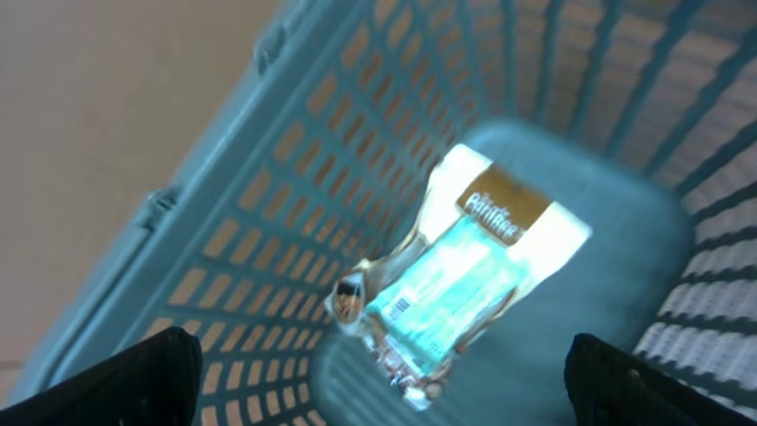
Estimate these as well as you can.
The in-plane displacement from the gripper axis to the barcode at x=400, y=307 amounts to 18 millimetres right and 149 millimetres down.
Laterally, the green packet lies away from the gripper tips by 59 millimetres right.
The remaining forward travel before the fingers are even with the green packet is 197 millimetres.
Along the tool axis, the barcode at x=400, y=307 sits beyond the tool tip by 196 millimetres.
